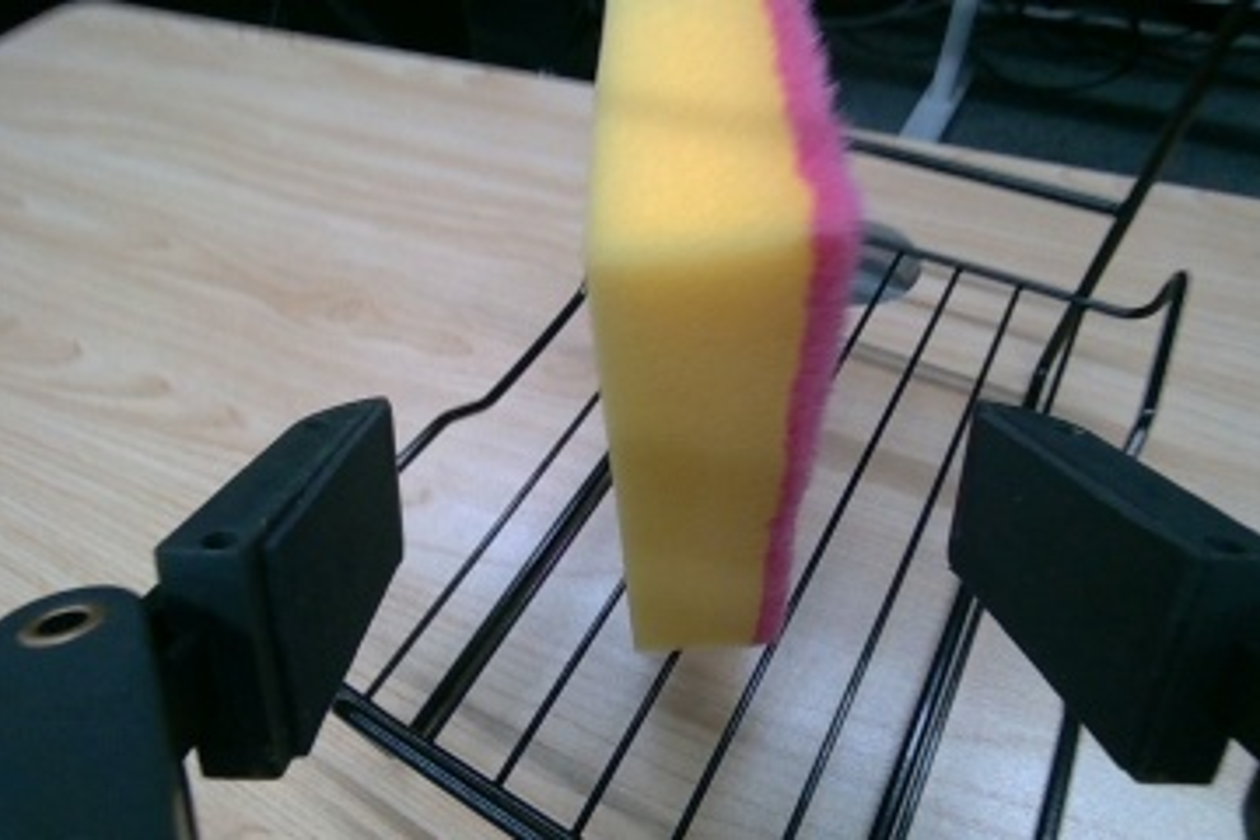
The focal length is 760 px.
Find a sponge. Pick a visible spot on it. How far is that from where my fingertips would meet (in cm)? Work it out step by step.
Where the fingertips would meet: at (674, 464), depth ≈ 11.2 cm
Sponge: at (698, 351), depth ≈ 8.9 cm
Ahead = object depth - fingertip depth = 8.9 - 11.2 = -2.3 cm
Right of the fingertips ≈ 0.1 cm
Down from the fingertips ≈ -1.4 cm
Distance = √(ahead² + right² + down²) = √((-2.3)² + 0.1² + (-1.4)²) = 2.7 cm
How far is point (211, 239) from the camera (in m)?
0.330
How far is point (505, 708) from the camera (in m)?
0.193
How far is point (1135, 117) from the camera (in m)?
1.355
